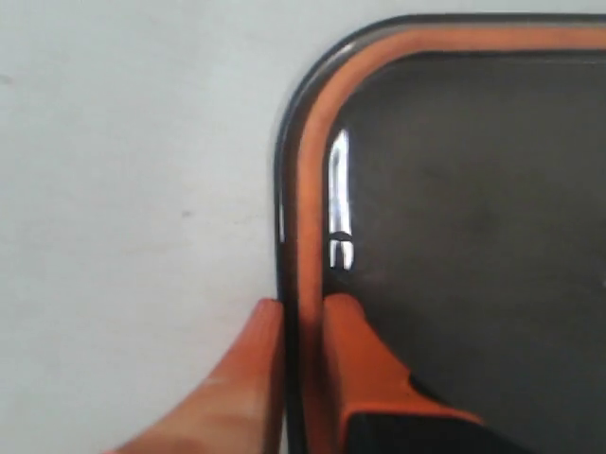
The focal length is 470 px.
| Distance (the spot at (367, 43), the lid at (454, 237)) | 5.5 cm |
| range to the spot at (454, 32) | 11.7 cm |
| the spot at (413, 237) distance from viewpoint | 12.2 cm |
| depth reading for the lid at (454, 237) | 12.3 cm |
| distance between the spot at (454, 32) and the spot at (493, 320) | 7.6 cm |
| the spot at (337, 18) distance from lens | 12.2 cm |
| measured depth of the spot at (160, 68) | 11.5 cm |
